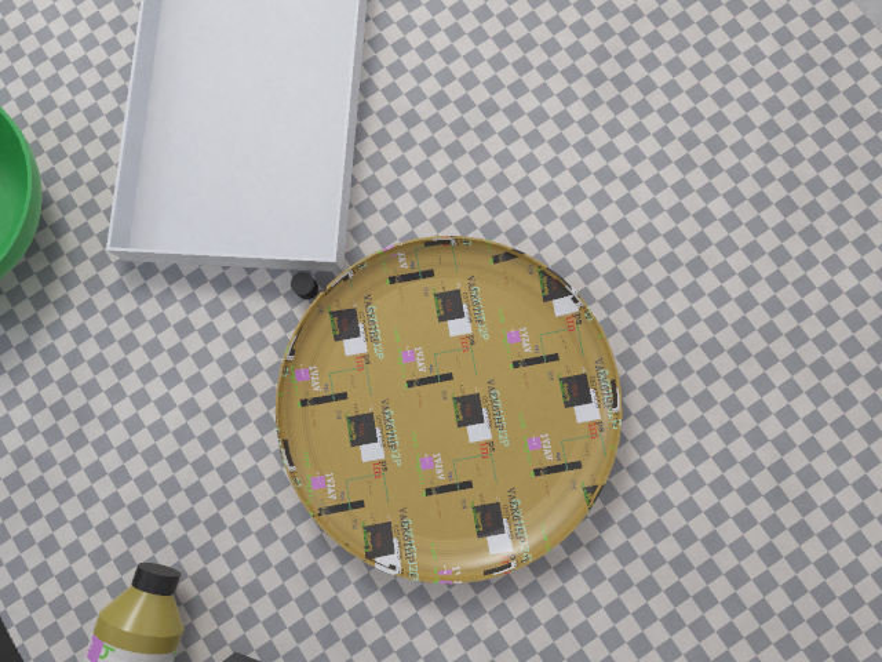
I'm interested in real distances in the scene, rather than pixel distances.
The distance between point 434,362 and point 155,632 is 0.263 m.
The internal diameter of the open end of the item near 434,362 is 0.245 m.
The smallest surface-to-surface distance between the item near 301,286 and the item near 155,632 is 0.214 m.
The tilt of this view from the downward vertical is 10 degrees.
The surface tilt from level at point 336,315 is 21 degrees.
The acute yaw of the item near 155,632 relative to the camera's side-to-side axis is 74 degrees.
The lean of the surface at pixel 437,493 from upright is 90 degrees.
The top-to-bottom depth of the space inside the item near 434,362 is 0.017 m.
